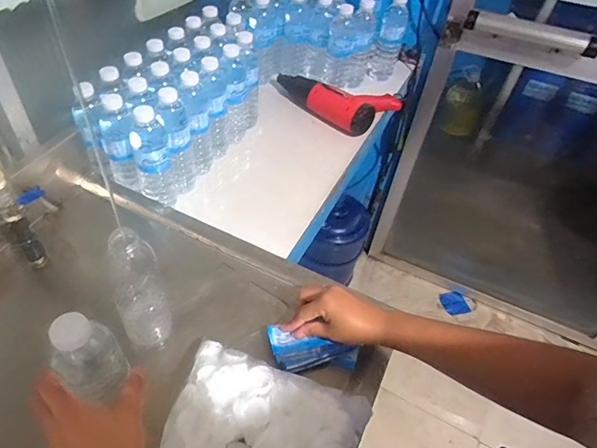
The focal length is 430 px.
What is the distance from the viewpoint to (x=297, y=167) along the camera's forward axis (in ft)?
3.278

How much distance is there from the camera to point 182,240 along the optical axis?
2.269 ft

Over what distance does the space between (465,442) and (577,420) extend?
104.9cm

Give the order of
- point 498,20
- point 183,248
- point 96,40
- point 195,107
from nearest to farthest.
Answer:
point 183,248 → point 195,107 → point 96,40 → point 498,20

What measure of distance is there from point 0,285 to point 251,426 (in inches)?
18.47

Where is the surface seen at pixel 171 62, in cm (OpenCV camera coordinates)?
(-23.5, -29.7, 77.5)

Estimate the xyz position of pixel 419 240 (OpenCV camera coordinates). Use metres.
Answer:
(0.467, 0.064, 1.709)

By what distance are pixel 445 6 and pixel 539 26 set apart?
0.746 feet

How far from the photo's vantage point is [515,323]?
1.699 meters

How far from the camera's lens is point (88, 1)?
0.873 metres

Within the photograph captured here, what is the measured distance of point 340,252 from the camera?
4.744 ft

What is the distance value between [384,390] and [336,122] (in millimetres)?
894

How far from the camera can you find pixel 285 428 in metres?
0.460

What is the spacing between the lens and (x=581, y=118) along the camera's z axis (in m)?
1.878

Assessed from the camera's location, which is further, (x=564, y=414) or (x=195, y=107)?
(x=195, y=107)

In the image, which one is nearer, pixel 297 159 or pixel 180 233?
pixel 180 233

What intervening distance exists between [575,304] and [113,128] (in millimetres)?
1610

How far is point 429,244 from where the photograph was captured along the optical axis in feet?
5.573

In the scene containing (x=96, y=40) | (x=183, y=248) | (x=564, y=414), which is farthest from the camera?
(x=96, y=40)

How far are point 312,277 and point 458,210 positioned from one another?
162.3cm

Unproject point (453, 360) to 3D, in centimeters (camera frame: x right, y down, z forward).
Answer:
(17.4, 15.4, 50.1)

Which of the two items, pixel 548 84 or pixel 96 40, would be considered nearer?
pixel 96 40

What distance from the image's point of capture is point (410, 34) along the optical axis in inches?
46.79
